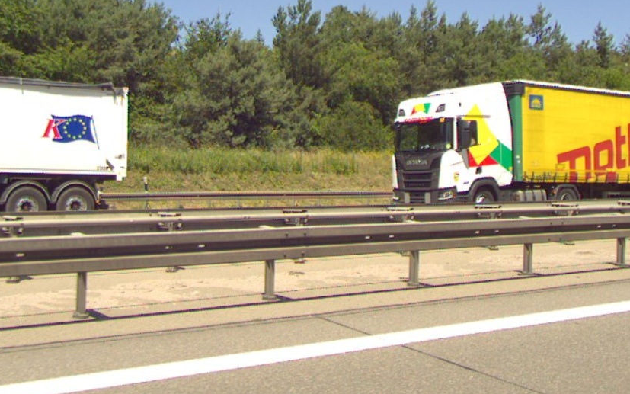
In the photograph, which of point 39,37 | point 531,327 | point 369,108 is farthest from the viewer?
point 369,108

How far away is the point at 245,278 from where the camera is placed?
858 centimetres

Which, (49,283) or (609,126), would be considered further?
(609,126)

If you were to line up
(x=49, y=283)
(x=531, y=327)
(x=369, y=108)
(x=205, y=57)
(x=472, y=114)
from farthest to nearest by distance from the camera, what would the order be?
(x=369, y=108)
(x=205, y=57)
(x=472, y=114)
(x=49, y=283)
(x=531, y=327)

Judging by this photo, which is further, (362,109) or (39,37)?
(362,109)

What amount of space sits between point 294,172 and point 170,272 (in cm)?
2574

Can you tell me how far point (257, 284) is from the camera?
8.26m

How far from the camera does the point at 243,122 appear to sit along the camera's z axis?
42.2 m

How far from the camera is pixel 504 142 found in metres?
22.8

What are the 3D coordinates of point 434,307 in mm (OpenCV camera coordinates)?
(1116, 999, 7395)

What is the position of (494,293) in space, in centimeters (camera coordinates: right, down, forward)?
(186, 96, 826)

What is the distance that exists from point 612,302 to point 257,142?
115 ft

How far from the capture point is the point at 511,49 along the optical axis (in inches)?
2765

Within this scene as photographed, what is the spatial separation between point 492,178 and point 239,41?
70.4 ft

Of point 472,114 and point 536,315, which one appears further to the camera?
point 472,114

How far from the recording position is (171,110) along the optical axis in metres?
20.9

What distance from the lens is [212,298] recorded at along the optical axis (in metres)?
7.37

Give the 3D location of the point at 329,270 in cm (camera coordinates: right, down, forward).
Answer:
(15, 87, 935)

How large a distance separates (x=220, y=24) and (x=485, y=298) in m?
40.9

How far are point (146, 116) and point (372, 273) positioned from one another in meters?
12.8

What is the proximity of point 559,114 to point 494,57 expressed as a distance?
148 ft

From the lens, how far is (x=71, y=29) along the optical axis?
45.4 meters

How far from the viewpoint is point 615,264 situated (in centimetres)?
1076
